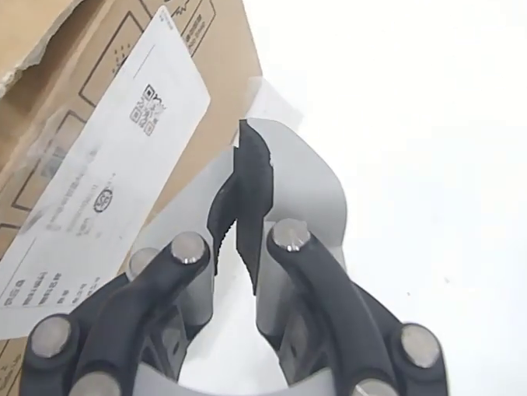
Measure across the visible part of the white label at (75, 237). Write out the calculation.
Physical size ≈ 12.9 cm
Edge pixels: (14, 337), (190, 55)
Size in pixels = √((190 - 14)² + (337 - 55)²) = 332 px
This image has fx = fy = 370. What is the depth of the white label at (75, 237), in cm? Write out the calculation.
Distance = focal length · physical size / size in pixels = 370 · 12.9 / 332 = 14.4 cm
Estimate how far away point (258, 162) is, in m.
0.095
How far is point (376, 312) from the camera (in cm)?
7.5
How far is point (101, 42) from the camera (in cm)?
11.8
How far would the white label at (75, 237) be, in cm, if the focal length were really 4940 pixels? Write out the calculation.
Distance = focal length · physical size / size in pixels = 4940 · 12.9 / 332 = 191.9 cm
